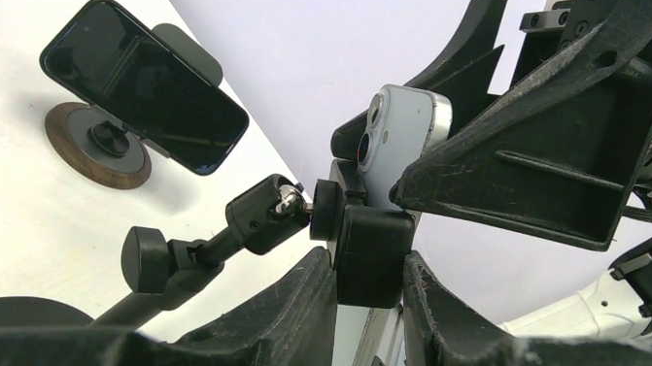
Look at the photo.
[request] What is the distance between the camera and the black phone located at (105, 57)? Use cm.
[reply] 31.8 cm.
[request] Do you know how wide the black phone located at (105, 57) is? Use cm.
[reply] 7.0 cm.
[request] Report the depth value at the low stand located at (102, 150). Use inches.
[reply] 14.5 in.
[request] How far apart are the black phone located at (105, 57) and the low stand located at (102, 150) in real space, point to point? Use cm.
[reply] 9.0 cm.
